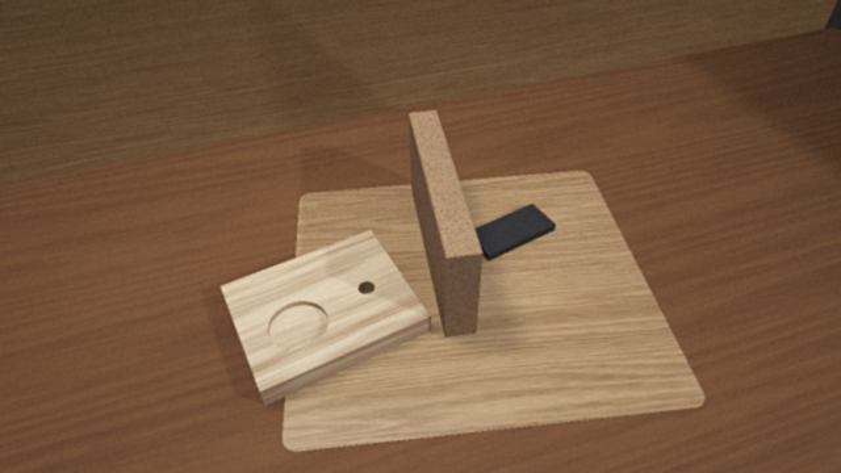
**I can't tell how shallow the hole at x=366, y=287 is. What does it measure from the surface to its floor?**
0.013 m.

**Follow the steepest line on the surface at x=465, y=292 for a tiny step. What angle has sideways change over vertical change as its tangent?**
0°.

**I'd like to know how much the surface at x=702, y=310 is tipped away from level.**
0°.

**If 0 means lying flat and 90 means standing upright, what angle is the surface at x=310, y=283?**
0°.

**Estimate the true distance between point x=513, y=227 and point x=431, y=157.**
0.106 m.

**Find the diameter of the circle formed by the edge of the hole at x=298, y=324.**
0.044 m.

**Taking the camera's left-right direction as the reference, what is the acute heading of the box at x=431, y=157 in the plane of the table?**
81°.

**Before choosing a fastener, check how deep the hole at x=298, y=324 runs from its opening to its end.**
0.006 m.

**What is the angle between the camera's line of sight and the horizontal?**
44°.

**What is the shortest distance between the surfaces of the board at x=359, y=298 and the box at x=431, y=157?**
0.009 m.

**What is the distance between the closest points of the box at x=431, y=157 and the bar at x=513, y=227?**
0.014 m.

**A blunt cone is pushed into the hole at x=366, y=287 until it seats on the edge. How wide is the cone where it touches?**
0.013 m.

